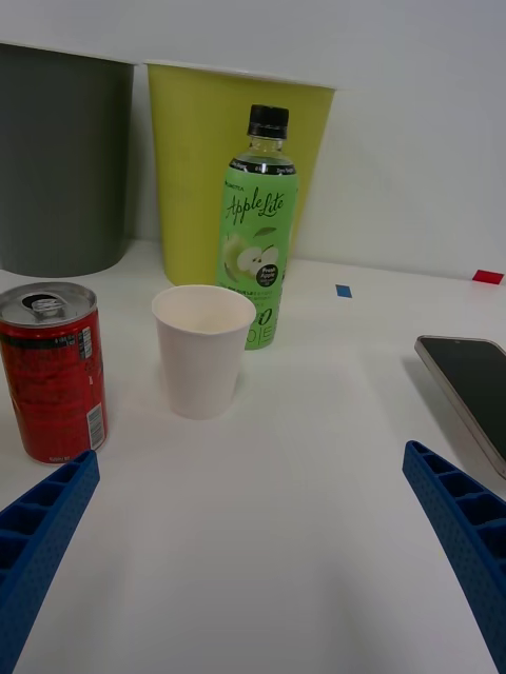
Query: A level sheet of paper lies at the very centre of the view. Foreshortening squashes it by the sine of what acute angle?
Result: 31 deg
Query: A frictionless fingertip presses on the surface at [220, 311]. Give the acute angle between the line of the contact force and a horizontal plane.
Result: 16 deg
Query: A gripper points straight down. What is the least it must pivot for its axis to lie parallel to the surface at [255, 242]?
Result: 1 deg
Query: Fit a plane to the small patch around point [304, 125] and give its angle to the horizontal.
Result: 80 deg
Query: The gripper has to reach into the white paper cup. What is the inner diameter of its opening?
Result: 2.4 inches
